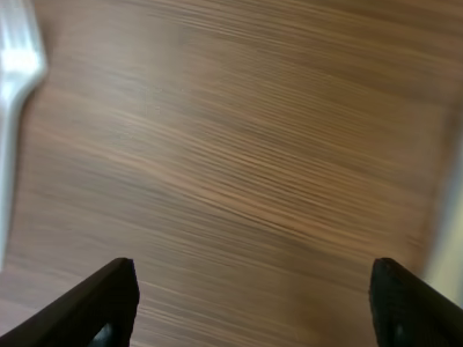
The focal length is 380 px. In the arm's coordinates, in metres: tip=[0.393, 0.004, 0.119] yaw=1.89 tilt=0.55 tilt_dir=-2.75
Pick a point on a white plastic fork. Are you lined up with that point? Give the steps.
White plastic fork: pixel (19, 74)
Spot straight below the gripper: (265, 219)
Offset right in the picture ≈ -0.155 m
Offset up in the picture ≈ 0.088 m
Picture right, in the arm's axes = (cos(yaw), sin(yaw)) = (cos(1.89), sin(1.89)) = (-0.314, 0.949)
Picture up, in the arm's axes = (-sin(yaw), cos(yaw)) = (-0.949, -0.314)
Move = offset right × picture right + offset up × picture up = -0.155 × (-0.314, 0.949) + 0.088 × (-0.949, -0.314) = (-0.035, -0.175) m
Target = tip + move = (0.393, 0.004) + (-0.035, -0.175) = (0.358, -0.171) m
Distance to move = √((-0.035)² + (-0.175)²) = 0.178 m
Lined up (within 0.02 m)? 0.178 ≥ 0.02, so no
